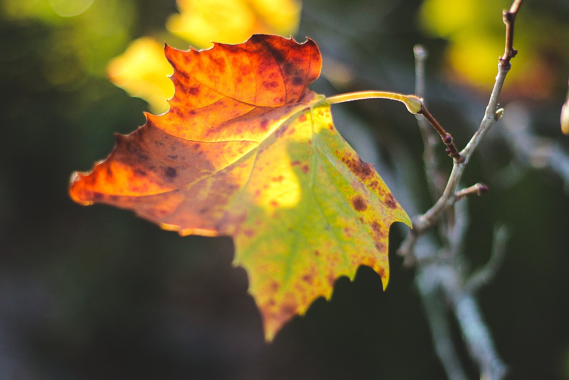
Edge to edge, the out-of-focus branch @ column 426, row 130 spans 0.2 inches.
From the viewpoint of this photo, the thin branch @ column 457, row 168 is 5.6 inches away.
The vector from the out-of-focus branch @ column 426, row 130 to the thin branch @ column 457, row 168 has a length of 2.9 inches.
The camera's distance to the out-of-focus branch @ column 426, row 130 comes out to 8.3 inches.
